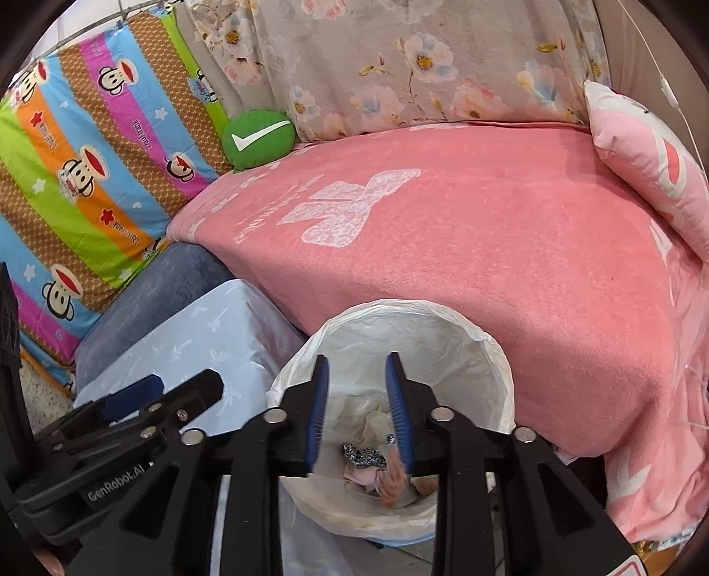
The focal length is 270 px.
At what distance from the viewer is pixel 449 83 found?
59.1 centimetres

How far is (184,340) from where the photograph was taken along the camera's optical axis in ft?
1.437

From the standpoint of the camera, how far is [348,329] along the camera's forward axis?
13.30 inches

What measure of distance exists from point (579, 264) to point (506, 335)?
0.431ft

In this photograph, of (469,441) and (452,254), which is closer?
(469,441)

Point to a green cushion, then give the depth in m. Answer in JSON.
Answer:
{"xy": [259, 140], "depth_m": 1.032}

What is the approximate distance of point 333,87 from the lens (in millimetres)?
791

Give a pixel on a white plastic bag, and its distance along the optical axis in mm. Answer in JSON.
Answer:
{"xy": [483, 341], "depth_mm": 249}

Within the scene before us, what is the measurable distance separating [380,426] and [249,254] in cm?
40.5

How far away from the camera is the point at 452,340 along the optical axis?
0.301 m

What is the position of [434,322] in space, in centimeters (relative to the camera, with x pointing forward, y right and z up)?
(30.4, 8.9, -2.8)

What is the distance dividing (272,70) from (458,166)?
94.1 centimetres

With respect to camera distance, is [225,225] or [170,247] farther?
[170,247]

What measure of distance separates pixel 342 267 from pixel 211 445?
32.2cm

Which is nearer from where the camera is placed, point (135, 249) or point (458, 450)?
point (458, 450)

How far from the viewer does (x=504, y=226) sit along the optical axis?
1.056 feet

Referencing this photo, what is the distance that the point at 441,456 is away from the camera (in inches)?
2.62

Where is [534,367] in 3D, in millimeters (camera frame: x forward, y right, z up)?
(246, 193, -75)

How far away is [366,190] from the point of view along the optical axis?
518mm
